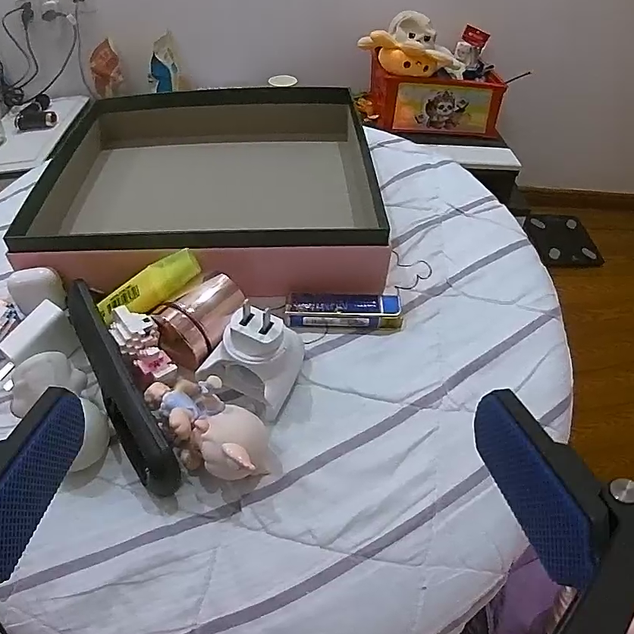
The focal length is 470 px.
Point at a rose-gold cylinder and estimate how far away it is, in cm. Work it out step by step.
Position in the image: (194, 321)
Edges: (165, 351), (230, 280)
Size in pixels = √((230 - 165)² + (351 - 280)²) = 96 px
Physical size ≈ 6.2 cm
Distance from the camera = focal length × physical size / size in pixels = 470 × 6.2 / 96 = 30.4 cm
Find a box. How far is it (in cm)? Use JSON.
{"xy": [262, 181], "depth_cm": 44.0}
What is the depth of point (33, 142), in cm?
109.0
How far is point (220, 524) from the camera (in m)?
0.220
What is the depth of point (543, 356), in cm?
28.7
